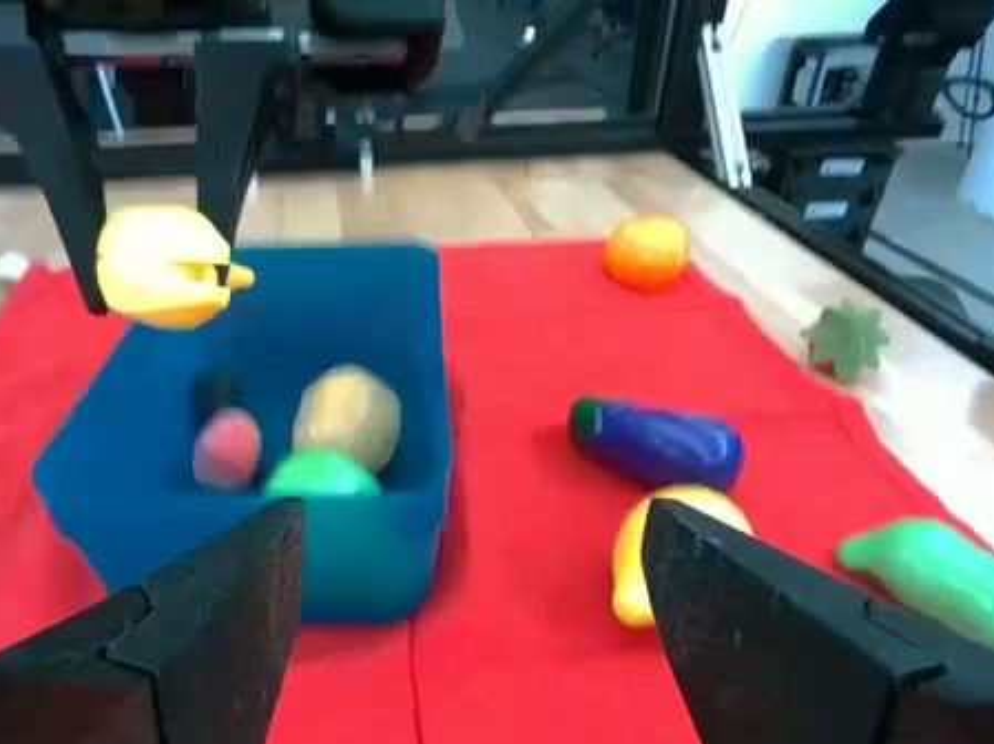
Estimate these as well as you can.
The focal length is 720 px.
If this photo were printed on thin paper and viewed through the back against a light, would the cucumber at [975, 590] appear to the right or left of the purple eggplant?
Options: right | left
left

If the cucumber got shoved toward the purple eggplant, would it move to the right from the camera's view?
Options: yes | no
no

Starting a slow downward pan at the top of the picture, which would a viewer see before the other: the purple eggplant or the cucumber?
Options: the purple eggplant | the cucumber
the purple eggplant

